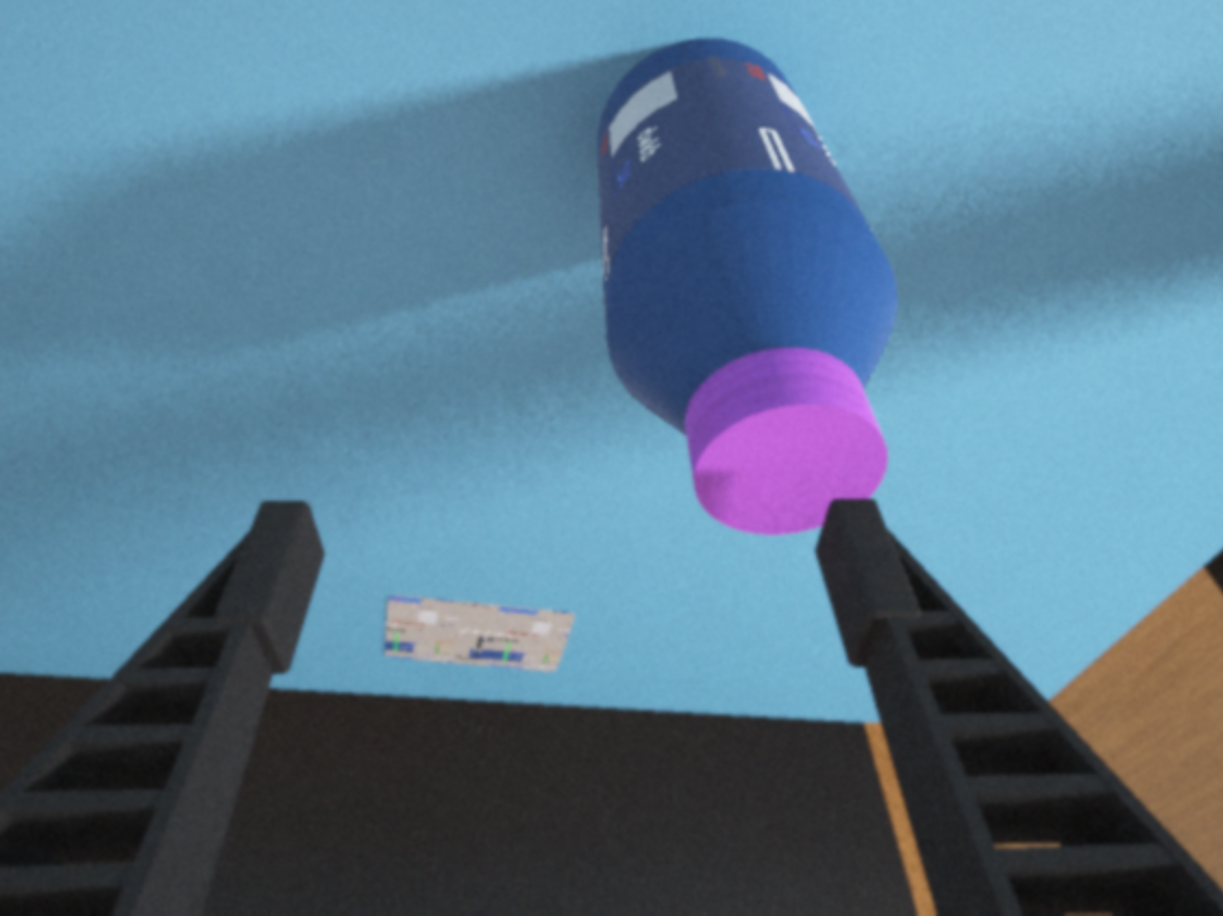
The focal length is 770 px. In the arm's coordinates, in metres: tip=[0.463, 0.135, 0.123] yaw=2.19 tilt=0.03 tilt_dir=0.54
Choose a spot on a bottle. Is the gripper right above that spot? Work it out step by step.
Bottle: pixel (740, 286)
Where the gripper would land: (573, 143)
Offset right in the picture: about 0.028 m
Offset up in the picture: about 0.018 m, ignoring height (the point only appears below the landing spot because of the viewpoint)
Picture right, in the arm's axes = (cos(yaw), sin(yaw)) = (cos(2.19), sin(2.19)) = (-0.580, 0.814)
Picture up, in the arm's axes = (-sin(yaw), cos(yaw)) = (-0.814, -0.580)
Move = offset right * picture right + offset up * picture up = 0.028 * (-0.580, 0.814) + 0.018 * (-0.814, -0.580) = (-0.031, 0.012) m
New position = tip + move = (0.463, 0.135) + (-0.031, 0.012) = (0.432, 0.147) m
Distance to move = sqrt((-0.031)^2 + 0.012^2) = 0.033 m
Lined up (within 0.02 m)? 0.033 >= 0.02, so no
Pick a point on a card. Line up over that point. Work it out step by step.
Card: pixel (475, 634)
Where the gripper would land: (573, 143)
Offset right in the picture: about -0.048 m
Offset up in the picture: about -0.246 m
Picture right, in the arm's axes = (cos(yaw), sin(yaw)) = (cos(2.19), sin(2.19)) = (-0.580, 0.814)
Picture up, in the arm's axes = (-sin(yaw), cos(yaw)) = (-0.814, -0.580)
Move = offset right * picture right + offset up * picture up = -0.048 * (-0.580, 0.814) + (-0.246) * (-0.814, -0.580) = (0.228, 0.104) m
New position = tip + move = (0.463, 0.135) + (0.228, 0.104) = (0.691, 0.239) m
Distance to move = sqrt(0.228^2 + 0.104^2) = 0.251 m
Lined up before the move (within 0.02 m)? 0.251 >= 0.02, so no
